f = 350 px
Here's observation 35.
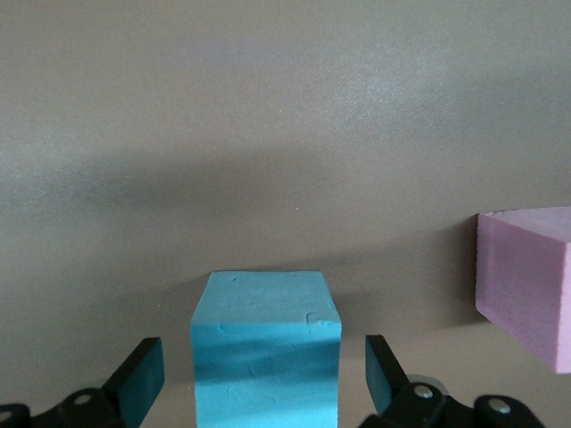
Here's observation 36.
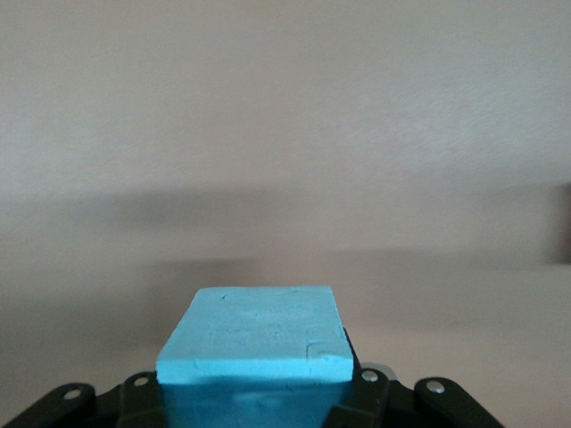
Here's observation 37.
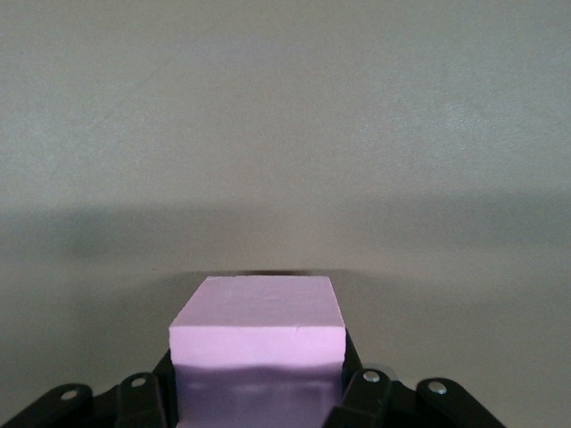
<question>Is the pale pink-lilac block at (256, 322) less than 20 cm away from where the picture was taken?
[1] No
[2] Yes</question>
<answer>[2]</answer>
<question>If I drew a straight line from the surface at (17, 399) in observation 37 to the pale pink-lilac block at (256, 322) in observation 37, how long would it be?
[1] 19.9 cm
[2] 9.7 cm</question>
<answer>[1]</answer>
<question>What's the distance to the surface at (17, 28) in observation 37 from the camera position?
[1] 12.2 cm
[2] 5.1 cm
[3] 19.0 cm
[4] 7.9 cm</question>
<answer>[3]</answer>
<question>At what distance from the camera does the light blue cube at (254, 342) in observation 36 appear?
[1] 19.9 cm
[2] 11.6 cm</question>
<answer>[2]</answer>
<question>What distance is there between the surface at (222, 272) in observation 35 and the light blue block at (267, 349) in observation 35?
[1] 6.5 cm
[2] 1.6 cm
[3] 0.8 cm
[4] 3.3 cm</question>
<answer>[1]</answer>
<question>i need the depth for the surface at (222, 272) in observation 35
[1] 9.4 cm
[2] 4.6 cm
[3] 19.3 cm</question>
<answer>[3]</answer>
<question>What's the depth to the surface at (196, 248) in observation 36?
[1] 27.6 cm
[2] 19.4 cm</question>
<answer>[1]</answer>
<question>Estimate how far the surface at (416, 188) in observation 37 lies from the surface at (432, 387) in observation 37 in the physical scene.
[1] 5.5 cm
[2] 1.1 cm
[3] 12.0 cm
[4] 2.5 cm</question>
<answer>[3]</answer>
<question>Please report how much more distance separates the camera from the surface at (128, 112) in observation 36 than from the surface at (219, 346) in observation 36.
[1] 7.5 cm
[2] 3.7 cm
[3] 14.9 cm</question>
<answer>[3]</answer>
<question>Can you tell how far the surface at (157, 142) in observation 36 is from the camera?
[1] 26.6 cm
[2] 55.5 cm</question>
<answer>[1]</answer>
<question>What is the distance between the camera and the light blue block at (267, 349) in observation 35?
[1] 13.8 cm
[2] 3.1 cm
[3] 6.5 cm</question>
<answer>[1]</answer>
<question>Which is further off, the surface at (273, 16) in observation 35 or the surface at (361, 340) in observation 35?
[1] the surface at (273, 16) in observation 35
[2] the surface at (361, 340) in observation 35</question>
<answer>[2]</answer>
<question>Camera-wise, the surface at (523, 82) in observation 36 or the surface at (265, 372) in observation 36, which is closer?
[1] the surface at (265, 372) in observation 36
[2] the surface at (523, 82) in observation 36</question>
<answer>[1]</answer>
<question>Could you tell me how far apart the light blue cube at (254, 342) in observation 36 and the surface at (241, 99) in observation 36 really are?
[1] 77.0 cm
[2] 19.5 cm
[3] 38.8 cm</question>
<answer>[2]</answer>
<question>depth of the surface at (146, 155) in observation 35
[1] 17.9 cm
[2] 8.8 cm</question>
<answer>[1]</answer>
